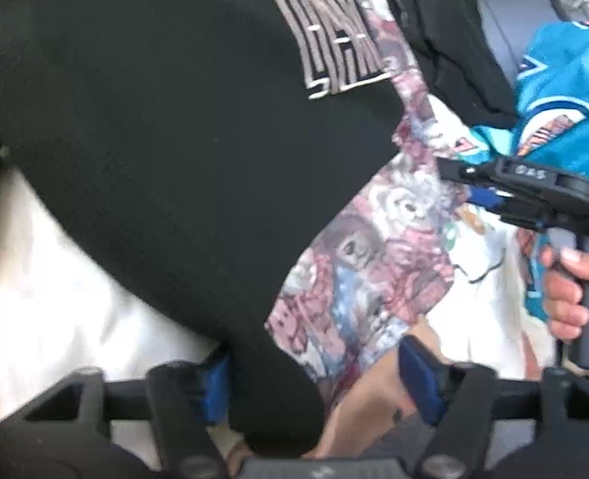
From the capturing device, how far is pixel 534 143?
45.5 centimetres

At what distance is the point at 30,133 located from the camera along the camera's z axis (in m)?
0.10

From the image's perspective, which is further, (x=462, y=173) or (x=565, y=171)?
(x=462, y=173)

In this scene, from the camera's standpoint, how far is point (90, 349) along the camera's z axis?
0.12 metres

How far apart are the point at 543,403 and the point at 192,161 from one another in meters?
0.14

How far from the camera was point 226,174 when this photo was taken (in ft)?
0.55

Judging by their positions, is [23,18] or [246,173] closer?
[23,18]

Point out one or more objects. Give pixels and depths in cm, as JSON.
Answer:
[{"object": "outlined white logo", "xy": [334, 41], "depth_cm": 24.1}, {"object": "bear-patterned woven cloth", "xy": [371, 276], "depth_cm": 22.2}]

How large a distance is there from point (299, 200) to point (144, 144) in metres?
0.08

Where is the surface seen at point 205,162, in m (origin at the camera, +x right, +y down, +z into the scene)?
(-0.035, -0.030, 0.159)

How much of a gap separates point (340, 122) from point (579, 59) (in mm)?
396

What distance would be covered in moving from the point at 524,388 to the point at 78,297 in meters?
0.13

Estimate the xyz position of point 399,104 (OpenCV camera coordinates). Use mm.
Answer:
(77, -100, 290)

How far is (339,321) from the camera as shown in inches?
7.66

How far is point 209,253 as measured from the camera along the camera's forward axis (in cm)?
14.9

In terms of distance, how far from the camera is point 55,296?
113mm

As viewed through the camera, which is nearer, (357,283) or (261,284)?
(261,284)

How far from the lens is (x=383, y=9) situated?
0.34m
